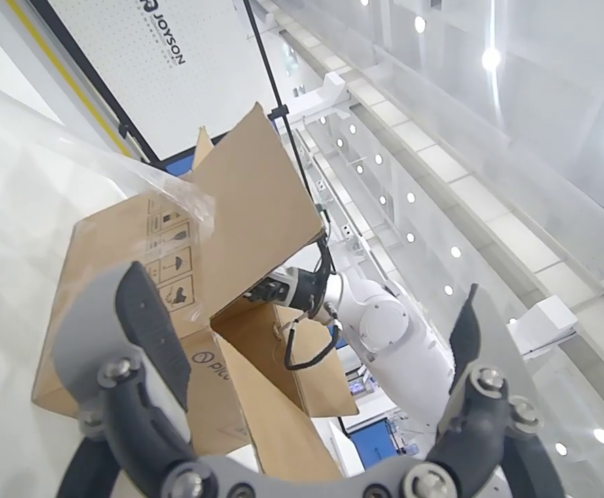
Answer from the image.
distance from camera to the surface at (162, 30) (cm) = 203
the surface at (392, 111)–the surface at (244, 335) distance (cm) = 685
larger camera distance the surface at (244, 335) or the surface at (404, 113) = surface at (404, 113)
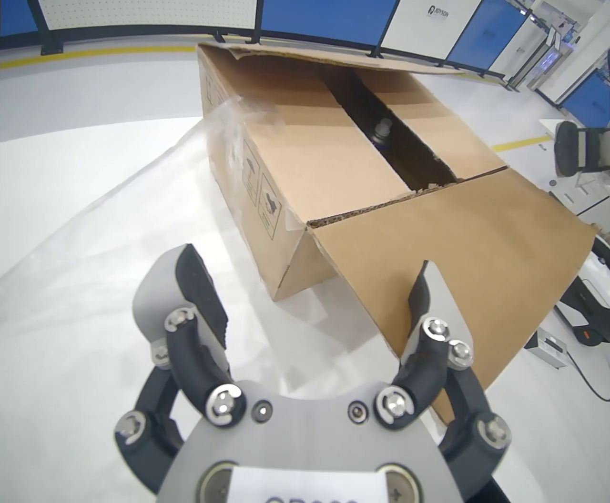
distance from camera to the surface at (62, 246) (cm) = 24
the surface at (543, 196)–the surface at (133, 73) distance (cm) = 213
larger camera distance the surface at (492, 65) or the surface at (535, 380) = surface at (492, 65)
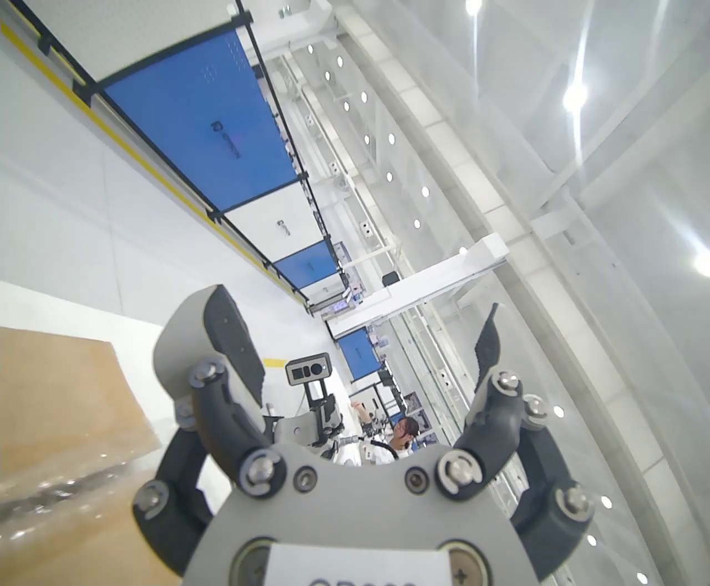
distance from camera to the surface at (157, 20) (cm) = 138
the surface at (458, 132)–the surface at (157, 20) distance (cm) = 476
larger camera distance the surface at (500, 188) or the surface at (82, 220) = surface at (500, 188)
